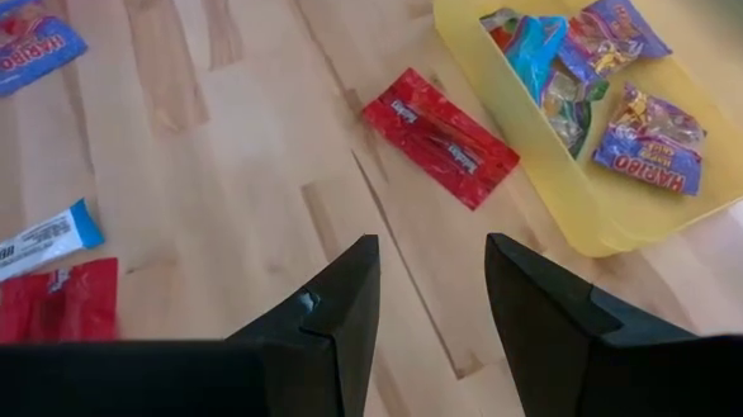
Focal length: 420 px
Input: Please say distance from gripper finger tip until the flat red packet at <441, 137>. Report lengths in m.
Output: 0.195 m
